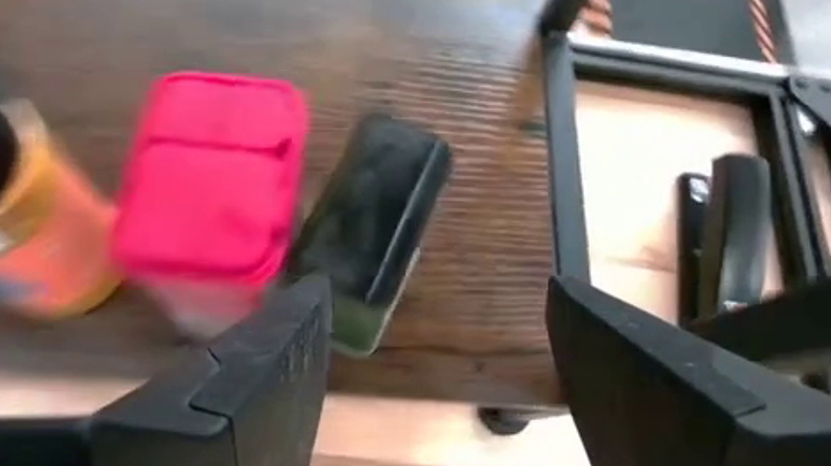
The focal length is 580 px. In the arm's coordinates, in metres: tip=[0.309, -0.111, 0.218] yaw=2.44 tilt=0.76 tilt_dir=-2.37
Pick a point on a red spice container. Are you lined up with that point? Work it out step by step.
Red spice container: pixel (212, 169)
Spot straight below the gripper: (386, 371)
Error right in the picture ≈ -0.055 m
Error up in the picture ≈ 0.042 m
Picture right, in the arm's axes = (cos(yaw), sin(yaw)) = (cos(2.44), sin(2.44)) = (-0.764, 0.645)
Picture up, in the arm's axes = (-sin(yaw), cos(yaw)) = (-0.645, -0.764)
Move = error right × picture right + error up × picture up = -0.055 × (-0.764, 0.645) + 0.042 × (-0.645, -0.764) = (0.015, -0.068) m
Target = tip + move = (0.309, -0.111) + (0.015, -0.068) = (0.324, -0.179) m
Distance to move = √(0.015² + (-0.068)²) = 0.070 m
Lined up (within 0.02 m)? 0.070 ≥ 0.02, so no
